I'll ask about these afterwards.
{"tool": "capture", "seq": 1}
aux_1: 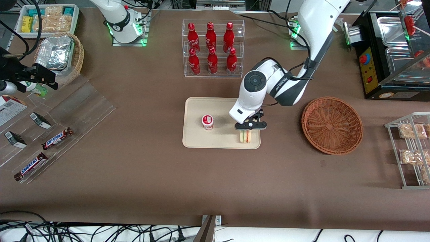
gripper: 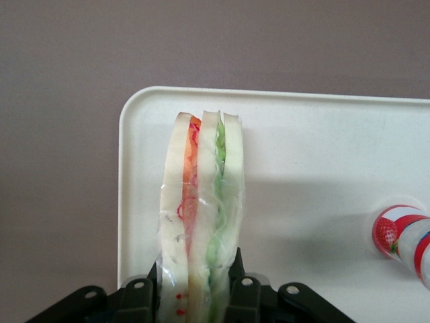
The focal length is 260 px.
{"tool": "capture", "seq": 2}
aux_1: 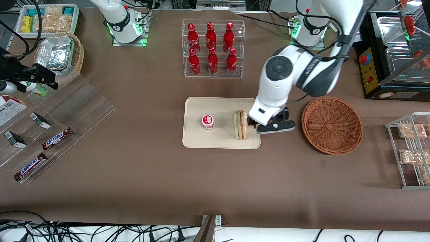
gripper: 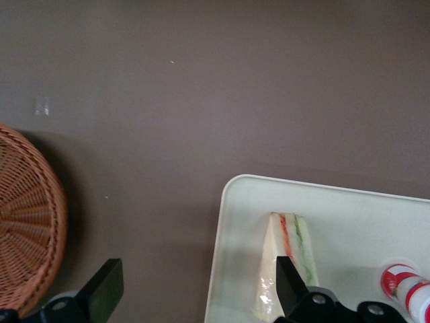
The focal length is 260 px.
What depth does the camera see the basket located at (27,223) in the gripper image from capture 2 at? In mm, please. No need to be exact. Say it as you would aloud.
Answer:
Three hundred eighty-two millimetres.
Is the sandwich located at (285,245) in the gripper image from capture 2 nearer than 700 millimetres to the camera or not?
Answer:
Yes.
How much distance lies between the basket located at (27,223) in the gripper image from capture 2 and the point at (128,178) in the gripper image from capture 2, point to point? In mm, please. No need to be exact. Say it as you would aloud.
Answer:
One hundred sixty-three millimetres.
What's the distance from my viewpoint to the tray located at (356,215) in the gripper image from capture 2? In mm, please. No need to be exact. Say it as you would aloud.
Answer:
Three hundred fifty-four millimetres.
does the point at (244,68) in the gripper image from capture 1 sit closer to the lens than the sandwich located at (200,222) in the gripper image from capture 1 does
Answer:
No.
